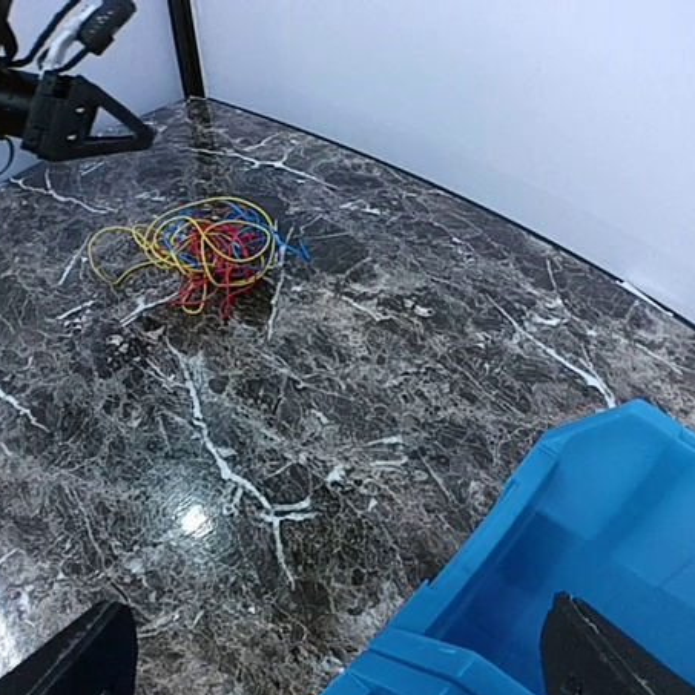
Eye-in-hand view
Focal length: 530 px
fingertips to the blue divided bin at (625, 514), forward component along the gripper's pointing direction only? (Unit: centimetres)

13.4 centimetres

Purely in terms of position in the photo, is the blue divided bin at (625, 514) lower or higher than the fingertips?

higher

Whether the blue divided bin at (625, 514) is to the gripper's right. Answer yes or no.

yes

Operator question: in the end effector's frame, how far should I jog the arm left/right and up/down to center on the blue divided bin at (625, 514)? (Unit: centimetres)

right: 15.9 centimetres / down: 9.5 centimetres

